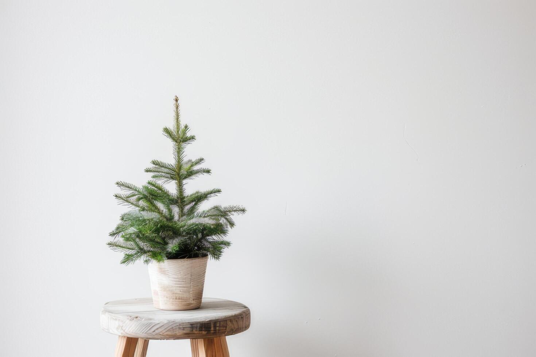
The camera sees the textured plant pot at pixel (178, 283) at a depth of 1.33 metres.
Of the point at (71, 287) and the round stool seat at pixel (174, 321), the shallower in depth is the round stool seat at pixel (174, 321).
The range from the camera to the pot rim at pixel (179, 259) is 1.32 metres.
